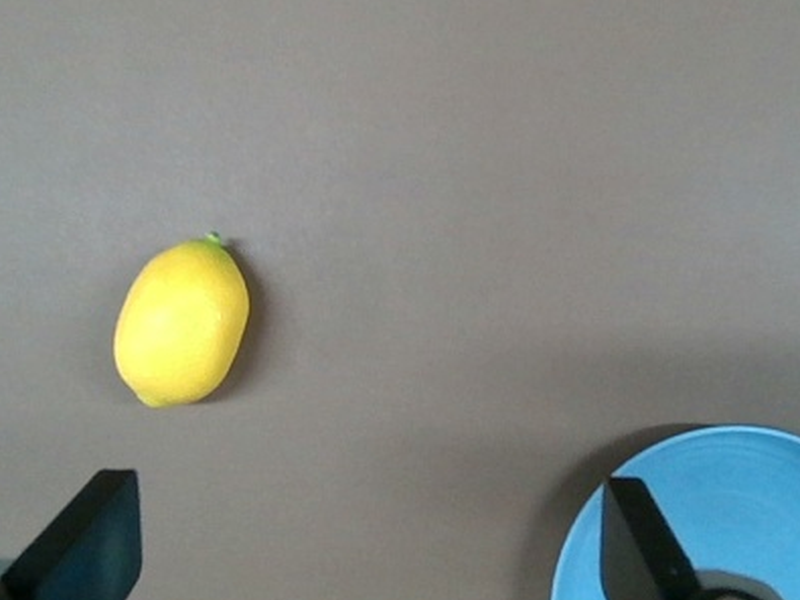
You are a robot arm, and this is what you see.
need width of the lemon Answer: 6.1cm
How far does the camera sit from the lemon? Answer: 38.6cm
